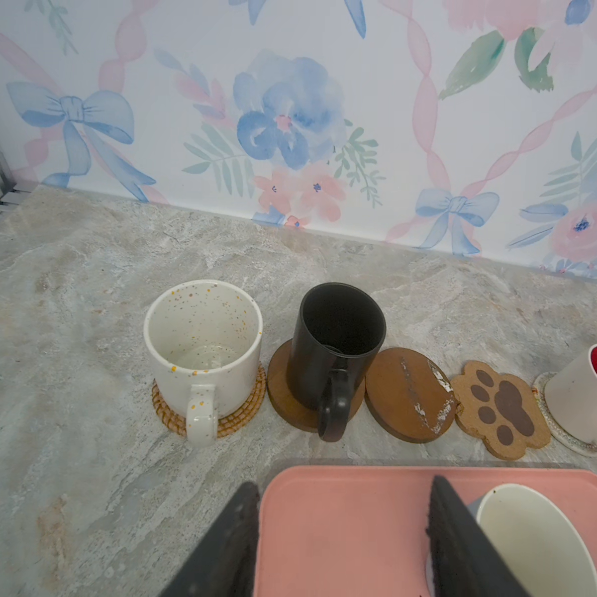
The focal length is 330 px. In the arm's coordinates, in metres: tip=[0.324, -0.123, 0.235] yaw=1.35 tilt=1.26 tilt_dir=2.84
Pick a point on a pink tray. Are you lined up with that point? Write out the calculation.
Pink tray: pixel (359, 517)
Spot straight below the gripper: (268, 595)
Gap right in the picture ≈ 0.072 m
Gap up in the picture ≈ 0.052 m
Picture right, in the arm's axes = (cos(yaw), sin(yaw)) = (cos(1.35), sin(1.35)) = (0.219, 0.976)
Picture up, in the arm's axes = (-sin(yaw), cos(yaw)) = (-0.976, 0.219)
Move = gap right × picture right + gap up × picture up = 0.072 × (0.219, 0.976) + 0.052 × (-0.976, 0.219) = (-0.035, 0.082) m
Goal = tip + move = (0.324, -0.123) + (-0.035, 0.082) = (0.289, -0.041) m
Distance to move = √((-0.035)² + 0.082²) = 0.089 m
Lined up (within 0.02 m)? 0.089 ≥ 0.02, so no
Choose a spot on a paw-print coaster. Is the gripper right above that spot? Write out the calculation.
Paw-print coaster: pixel (501, 410)
Spot straight below the gripper: (268, 595)
Gap right in the picture ≈ 0.253 m
Gap up in the picture ≈ 0.166 m
Picture right, in the arm's axes = (cos(yaw), sin(yaw)) = (cos(1.35), sin(1.35)) = (0.219, 0.976)
Picture up, in the arm's axes = (-sin(yaw), cos(yaw)) = (-0.976, 0.219)
Move = gap right × picture right + gap up × picture up = 0.253 × (0.219, 0.976) + 0.166 × (-0.976, 0.219) = (-0.107, 0.283) m
Goal = tip + move = (0.324, -0.123) + (-0.107, 0.283) = (0.217, 0.160) m
Distance to move = √((-0.107)² + 0.283²) = 0.303 m
Lined up (within 0.02 m)? 0.303 ≥ 0.02, so no
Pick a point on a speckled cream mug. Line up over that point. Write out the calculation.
Speckled cream mug: pixel (204, 346)
Spot straight below the gripper: (268, 595)
Gap right in the picture ≈ -0.095 m
Gap up in the picture ≈ 0.185 m
Picture right, in the arm's axes = (cos(yaw), sin(yaw)) = (cos(1.35), sin(1.35)) = (0.219, 0.976)
Picture up, in the arm's axes = (-sin(yaw), cos(yaw)) = (-0.976, 0.219)
Move = gap right × picture right + gap up × picture up = -0.095 × (0.219, 0.976) + 0.185 × (-0.976, 0.219) = (-0.201, -0.052) m
Goal = tip + move = (0.324, -0.123) + (-0.201, -0.052) = (0.123, -0.175) m
Distance to move = √((-0.201)² + (-0.052)²) = 0.208 m
Already lined up (within 0.02 m)? 0.208 ≥ 0.02, so no
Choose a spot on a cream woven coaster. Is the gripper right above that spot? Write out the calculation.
Cream woven coaster: pixel (558, 436)
Spot straight below the gripper: (268, 595)
Gap right in the picture ≈ 0.321 m
Gap up in the picture ≈ 0.144 m
Picture right, in the arm's axes = (cos(yaw), sin(yaw)) = (cos(1.35), sin(1.35)) = (0.219, 0.976)
Picture up, in the arm's axes = (-sin(yaw), cos(yaw)) = (-0.976, 0.219)
Move = gap right × picture right + gap up × picture up = 0.321 × (0.219, 0.976) + 0.144 × (-0.976, 0.219) = (-0.070, 0.345) m
Goal = tip + move = (0.324, -0.123) + (-0.070, 0.345) = (0.254, 0.222) m
Distance to move = √((-0.070)² + 0.345²) = 0.352 m
Lined up (within 0.02 m)? 0.352 ≥ 0.02, so no
